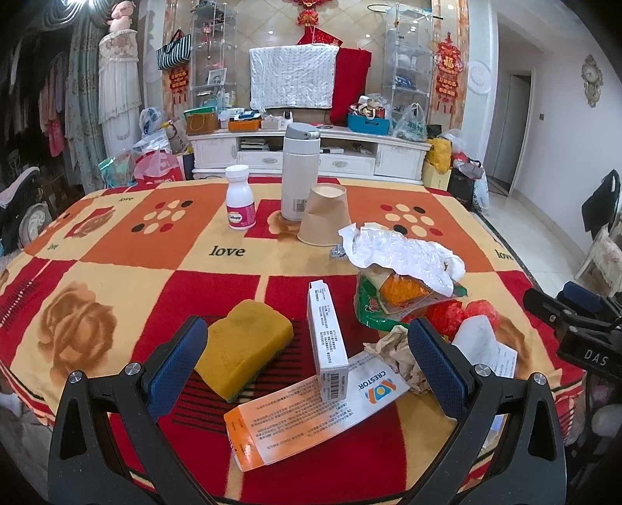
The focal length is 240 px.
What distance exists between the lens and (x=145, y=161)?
1.366 meters

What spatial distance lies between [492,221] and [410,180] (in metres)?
0.880

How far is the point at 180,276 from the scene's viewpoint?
30.2 centimetres

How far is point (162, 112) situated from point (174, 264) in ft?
7.468

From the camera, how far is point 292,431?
0.144 meters

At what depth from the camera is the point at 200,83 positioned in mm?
1622

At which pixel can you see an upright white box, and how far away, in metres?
(326,342), 0.166 metres

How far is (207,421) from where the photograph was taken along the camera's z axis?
0.518 feet

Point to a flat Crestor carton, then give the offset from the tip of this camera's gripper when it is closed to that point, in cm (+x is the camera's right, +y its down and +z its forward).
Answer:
(311, 416), offset (0.3, 9.1, 2.4)

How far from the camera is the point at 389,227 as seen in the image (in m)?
0.421

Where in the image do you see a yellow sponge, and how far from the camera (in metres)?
(244, 349), 0.193 metres

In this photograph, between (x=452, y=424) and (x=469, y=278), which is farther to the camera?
(x=469, y=278)

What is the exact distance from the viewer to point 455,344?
0.574 feet

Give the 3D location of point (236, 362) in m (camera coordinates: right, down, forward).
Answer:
(-0.061, 0.092, 0.182)

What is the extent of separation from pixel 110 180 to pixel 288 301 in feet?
7.913

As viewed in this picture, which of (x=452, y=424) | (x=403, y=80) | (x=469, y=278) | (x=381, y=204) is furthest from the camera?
(x=403, y=80)

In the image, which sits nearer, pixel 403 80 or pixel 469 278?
pixel 469 278

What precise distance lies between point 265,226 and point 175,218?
0.199m

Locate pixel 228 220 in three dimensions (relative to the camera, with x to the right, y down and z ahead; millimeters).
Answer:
(-149, -63, 429)

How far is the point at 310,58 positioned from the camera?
151.5 centimetres
